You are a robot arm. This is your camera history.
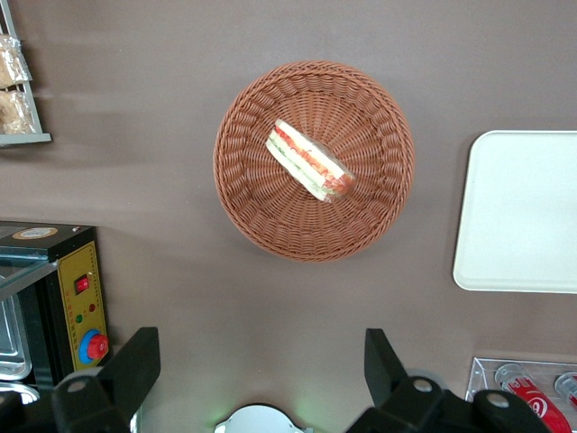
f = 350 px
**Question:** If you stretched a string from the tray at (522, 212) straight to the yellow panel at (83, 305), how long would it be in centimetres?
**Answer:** That's roughly 75.1 centimetres.

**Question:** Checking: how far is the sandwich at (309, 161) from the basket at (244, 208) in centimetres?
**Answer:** Straight line: 14.7 centimetres.

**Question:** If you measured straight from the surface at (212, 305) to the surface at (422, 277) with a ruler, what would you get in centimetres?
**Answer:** The distance is about 38.3 centimetres.

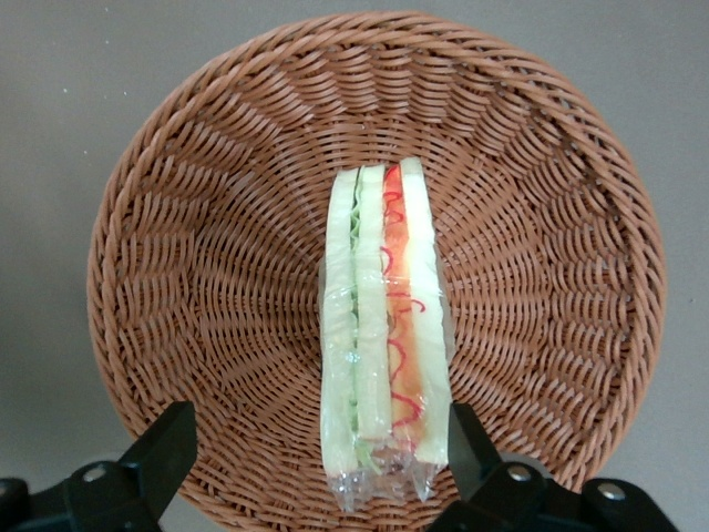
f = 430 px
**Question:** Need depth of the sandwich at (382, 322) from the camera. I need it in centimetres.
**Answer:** Somewhere near 17.6 centimetres.

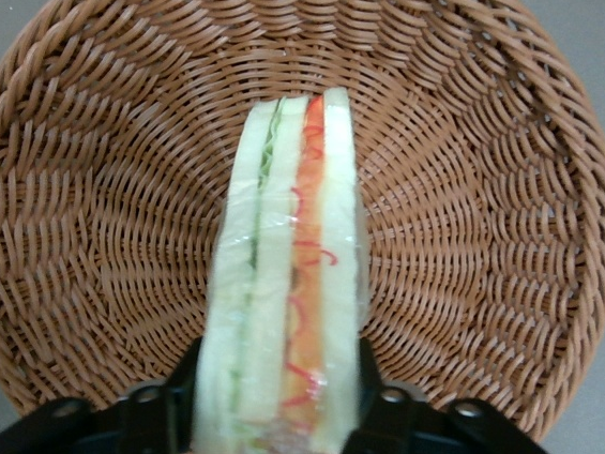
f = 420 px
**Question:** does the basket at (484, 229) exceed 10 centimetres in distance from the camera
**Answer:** Yes

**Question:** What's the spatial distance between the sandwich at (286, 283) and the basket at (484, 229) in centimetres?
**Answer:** They're about 12.8 centimetres apart.

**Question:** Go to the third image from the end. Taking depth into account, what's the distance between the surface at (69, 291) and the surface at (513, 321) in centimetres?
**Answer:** approx 75.9 centimetres

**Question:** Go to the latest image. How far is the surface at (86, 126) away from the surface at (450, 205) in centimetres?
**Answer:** About 18.9 centimetres.

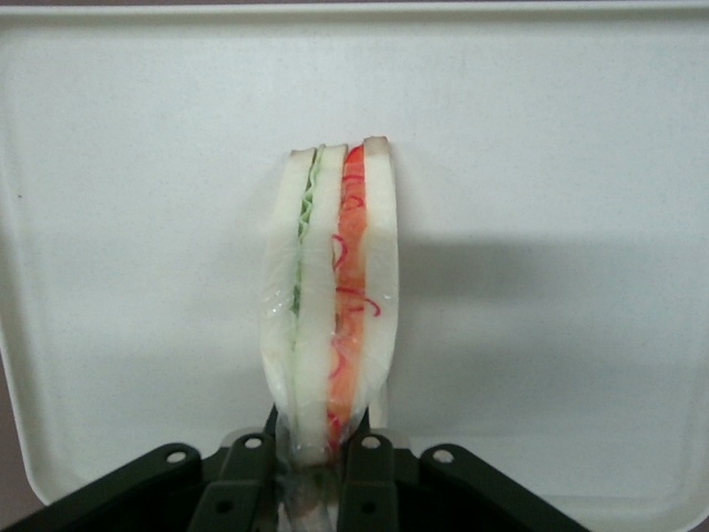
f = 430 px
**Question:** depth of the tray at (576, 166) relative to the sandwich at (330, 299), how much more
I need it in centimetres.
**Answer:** My estimate is 6.2 centimetres.

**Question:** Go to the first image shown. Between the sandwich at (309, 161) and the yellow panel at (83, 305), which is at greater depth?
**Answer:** It's the yellow panel.

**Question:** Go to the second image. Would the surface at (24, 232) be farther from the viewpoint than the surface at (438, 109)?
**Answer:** Yes

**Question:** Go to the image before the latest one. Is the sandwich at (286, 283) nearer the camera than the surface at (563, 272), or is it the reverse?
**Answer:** The sandwich at (286, 283), I think.

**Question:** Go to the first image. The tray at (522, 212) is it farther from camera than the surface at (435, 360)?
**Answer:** No

